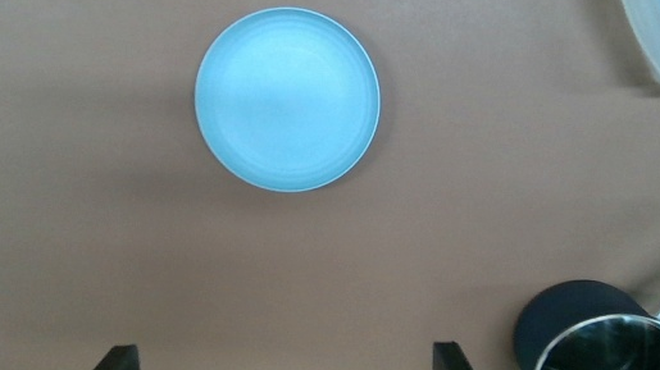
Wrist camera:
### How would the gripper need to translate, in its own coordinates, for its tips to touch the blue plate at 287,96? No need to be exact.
left 2 cm, up 10 cm, forward 40 cm

